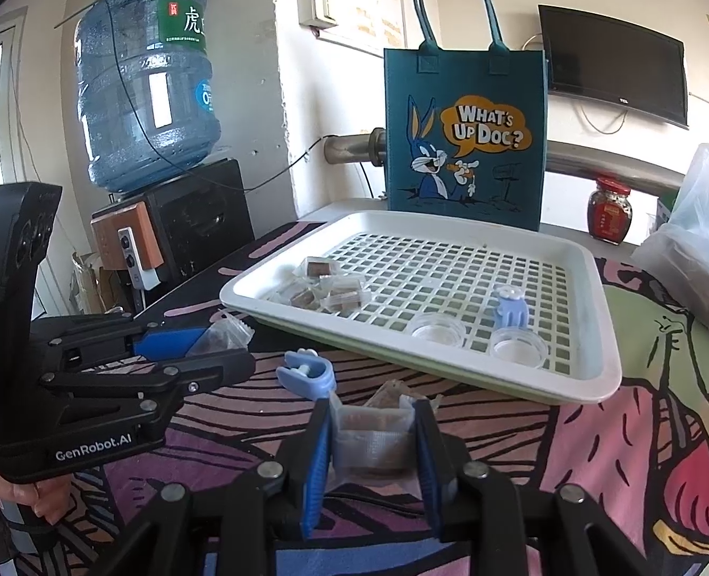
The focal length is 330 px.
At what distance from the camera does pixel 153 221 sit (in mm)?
412

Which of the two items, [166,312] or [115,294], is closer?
[166,312]

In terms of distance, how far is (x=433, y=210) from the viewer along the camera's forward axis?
1.693 ft

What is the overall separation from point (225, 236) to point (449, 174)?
0.398 m

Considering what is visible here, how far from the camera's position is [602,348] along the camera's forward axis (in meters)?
0.161

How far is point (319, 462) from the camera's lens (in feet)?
0.270

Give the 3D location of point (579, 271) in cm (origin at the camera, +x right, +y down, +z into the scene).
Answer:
(22.9, -2.3, 27.8)

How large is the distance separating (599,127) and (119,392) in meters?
1.748

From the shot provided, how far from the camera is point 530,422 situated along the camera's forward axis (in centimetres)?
16.3

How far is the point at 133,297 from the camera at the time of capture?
55.1 cm

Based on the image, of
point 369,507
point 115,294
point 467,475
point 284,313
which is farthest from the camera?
point 115,294

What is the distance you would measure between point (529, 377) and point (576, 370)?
0.213 ft

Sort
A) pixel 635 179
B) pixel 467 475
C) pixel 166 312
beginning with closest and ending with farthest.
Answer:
pixel 467 475
pixel 166 312
pixel 635 179

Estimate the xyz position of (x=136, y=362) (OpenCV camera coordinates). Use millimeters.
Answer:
(-168, 52, 205)

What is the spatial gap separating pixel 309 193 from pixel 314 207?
0.033 m

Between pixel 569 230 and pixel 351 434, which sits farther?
pixel 569 230

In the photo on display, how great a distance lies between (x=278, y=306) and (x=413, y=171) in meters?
0.372

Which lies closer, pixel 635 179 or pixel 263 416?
pixel 263 416

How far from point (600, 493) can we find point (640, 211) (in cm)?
155.2

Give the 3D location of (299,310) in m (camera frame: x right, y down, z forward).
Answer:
(-0.039, 0.015, 0.229)

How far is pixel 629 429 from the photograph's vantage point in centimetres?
13.7

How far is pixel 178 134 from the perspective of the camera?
0.420 m

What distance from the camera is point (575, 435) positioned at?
0.146 meters
